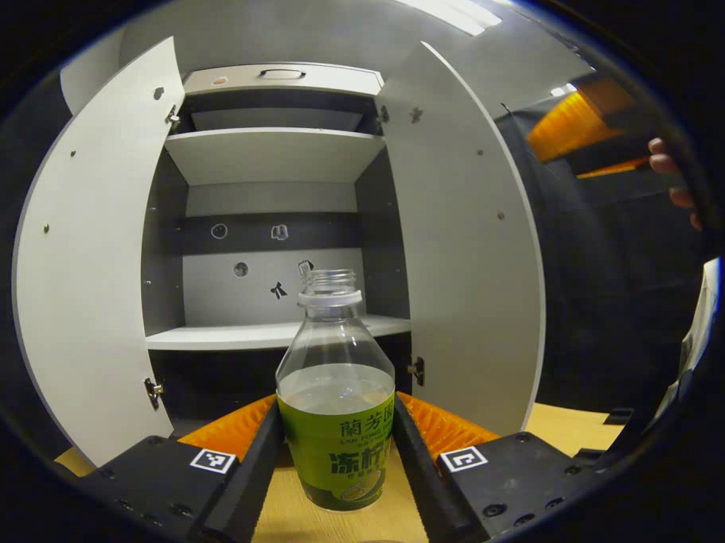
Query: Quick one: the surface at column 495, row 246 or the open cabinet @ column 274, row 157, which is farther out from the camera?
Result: Farther: the open cabinet @ column 274, row 157
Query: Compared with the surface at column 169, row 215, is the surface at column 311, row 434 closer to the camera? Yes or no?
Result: yes
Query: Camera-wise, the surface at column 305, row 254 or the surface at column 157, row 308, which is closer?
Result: The surface at column 157, row 308 is closer to the camera.
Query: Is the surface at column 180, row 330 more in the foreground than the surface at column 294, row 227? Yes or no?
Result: yes
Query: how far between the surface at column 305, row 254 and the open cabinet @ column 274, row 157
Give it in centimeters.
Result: About 30.6 centimetres.
